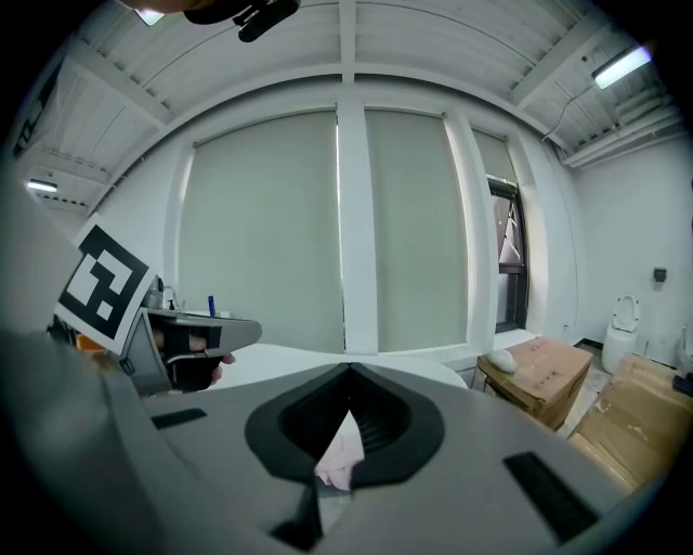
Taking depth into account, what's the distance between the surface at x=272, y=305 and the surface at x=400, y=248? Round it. 1.03 metres
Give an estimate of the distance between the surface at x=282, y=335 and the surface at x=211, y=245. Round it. 0.98 metres
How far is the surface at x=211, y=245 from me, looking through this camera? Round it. 1.14 metres
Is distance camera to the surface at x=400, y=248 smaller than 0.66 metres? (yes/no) no
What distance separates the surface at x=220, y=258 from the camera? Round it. 1.15 metres
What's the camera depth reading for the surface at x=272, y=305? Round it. 1.16 metres
